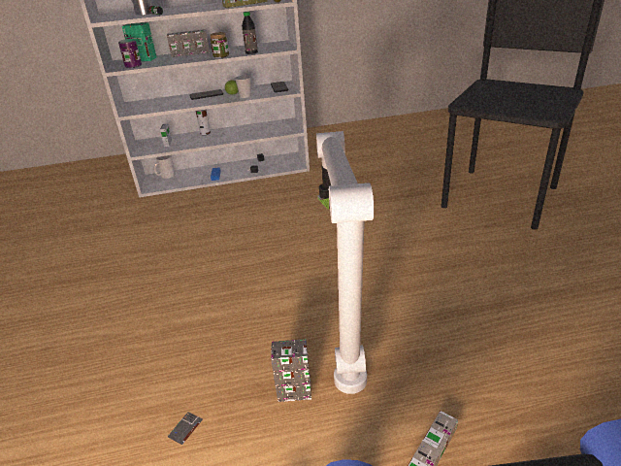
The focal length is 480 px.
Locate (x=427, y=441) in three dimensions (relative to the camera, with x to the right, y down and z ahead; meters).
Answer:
(0.286, 0.509, 1.178)

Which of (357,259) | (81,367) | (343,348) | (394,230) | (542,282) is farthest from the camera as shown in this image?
(394,230)

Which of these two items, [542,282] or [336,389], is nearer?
[336,389]

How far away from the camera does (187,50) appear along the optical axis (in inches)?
88.58

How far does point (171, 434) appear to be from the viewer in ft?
4.22

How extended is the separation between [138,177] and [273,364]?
1513mm

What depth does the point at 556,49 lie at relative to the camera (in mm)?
1944

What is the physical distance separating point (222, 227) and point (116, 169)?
982 mm

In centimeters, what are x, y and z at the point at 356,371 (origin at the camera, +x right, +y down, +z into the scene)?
(12.6, 37.9, 132.0)

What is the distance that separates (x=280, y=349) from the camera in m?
1.27

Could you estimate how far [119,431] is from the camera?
130.4 cm

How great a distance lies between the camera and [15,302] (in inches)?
70.69

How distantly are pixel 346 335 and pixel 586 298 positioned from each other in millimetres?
923

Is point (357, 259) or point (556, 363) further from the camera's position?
point (556, 363)

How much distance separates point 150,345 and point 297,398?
540 millimetres

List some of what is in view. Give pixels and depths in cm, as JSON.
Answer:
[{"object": "card", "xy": [184, 428], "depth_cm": 129.7}, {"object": "box", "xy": [291, 370], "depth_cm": 127.9}]

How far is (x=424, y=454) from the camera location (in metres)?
1.15

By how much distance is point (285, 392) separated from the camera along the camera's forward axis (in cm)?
132.8
